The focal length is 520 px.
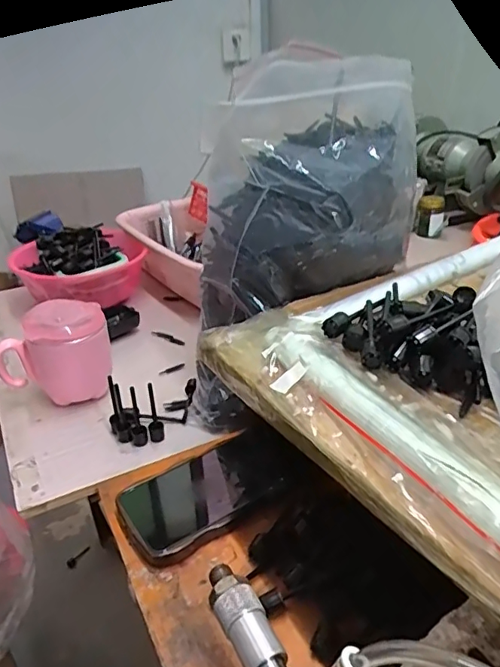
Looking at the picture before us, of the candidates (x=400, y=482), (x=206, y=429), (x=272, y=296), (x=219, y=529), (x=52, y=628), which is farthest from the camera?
(x=52, y=628)

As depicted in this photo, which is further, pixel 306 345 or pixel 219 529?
pixel 219 529

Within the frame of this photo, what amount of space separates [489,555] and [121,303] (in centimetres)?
62.4

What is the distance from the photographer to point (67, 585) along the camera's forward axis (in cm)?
117.6

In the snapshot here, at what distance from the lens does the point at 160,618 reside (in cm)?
34.7

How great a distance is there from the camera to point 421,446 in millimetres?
259

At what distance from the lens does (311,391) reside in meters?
0.319

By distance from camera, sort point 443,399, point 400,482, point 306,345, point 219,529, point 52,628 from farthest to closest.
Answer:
point 52,628, point 219,529, point 306,345, point 443,399, point 400,482

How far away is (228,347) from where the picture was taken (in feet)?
1.246

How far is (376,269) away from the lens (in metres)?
0.478

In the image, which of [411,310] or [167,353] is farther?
[167,353]

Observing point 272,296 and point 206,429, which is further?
point 206,429

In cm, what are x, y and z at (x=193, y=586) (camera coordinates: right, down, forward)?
(-3.9, 17.7, 36.6)

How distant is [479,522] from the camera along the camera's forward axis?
22.1 centimetres

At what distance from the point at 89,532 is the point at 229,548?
1.009 metres

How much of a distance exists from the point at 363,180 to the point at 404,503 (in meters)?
0.271

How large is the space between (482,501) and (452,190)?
0.834m

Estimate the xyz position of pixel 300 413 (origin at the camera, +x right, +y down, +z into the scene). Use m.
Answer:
(0.030, 0.048, 0.313)

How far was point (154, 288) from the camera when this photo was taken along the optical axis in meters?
0.782

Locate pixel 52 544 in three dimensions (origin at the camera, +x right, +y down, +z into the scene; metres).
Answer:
(-0.471, 0.503, 1.248)

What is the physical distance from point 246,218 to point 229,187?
1.74 inches

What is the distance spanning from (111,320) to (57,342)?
0.565 feet

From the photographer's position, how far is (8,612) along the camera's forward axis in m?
0.794
